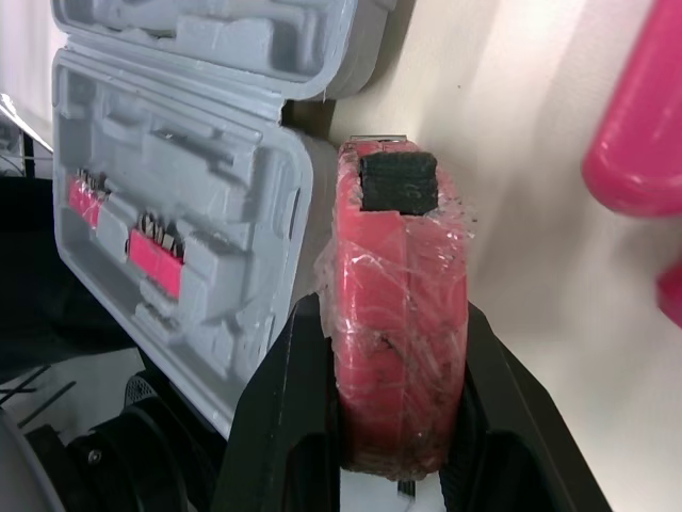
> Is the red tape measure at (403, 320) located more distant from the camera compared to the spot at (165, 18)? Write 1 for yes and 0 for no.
0
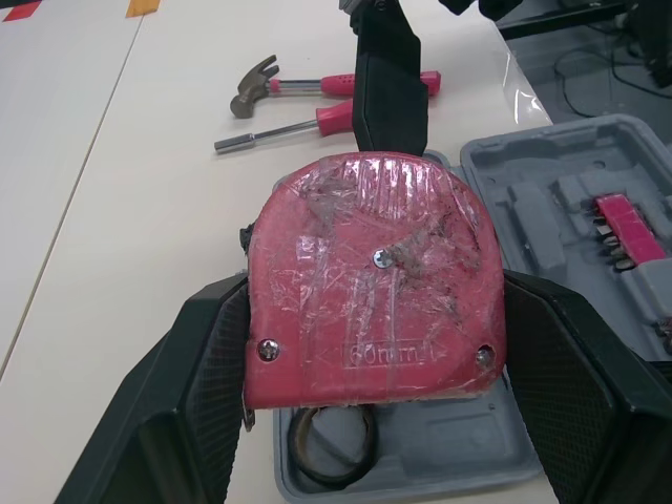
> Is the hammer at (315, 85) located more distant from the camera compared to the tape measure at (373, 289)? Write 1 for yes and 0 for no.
1
